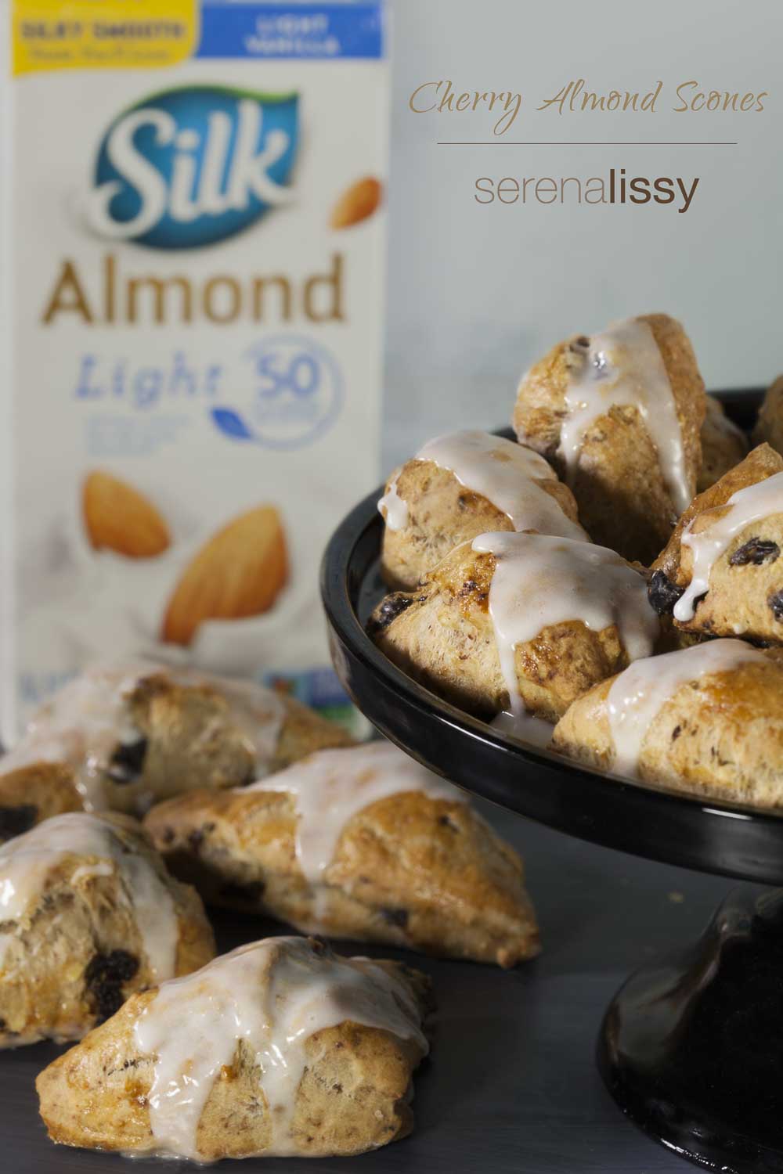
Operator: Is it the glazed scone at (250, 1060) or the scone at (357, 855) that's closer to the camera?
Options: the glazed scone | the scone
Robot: the glazed scone
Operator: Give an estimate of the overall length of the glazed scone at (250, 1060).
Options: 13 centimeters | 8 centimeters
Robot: 8 centimeters
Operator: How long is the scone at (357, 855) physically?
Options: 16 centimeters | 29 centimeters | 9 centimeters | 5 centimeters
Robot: 9 centimeters
